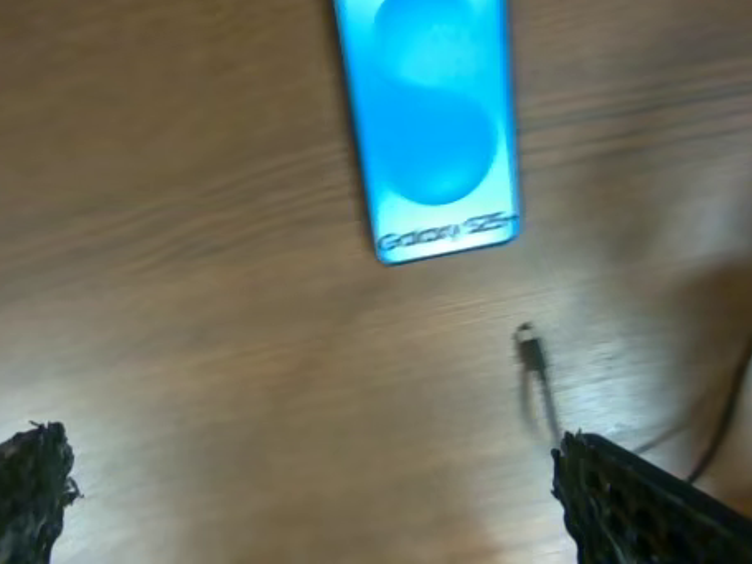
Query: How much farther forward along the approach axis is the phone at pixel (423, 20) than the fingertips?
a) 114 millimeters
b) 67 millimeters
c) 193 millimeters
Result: c
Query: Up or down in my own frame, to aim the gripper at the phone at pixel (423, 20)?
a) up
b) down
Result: a
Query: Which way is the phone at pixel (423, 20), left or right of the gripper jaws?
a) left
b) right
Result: b
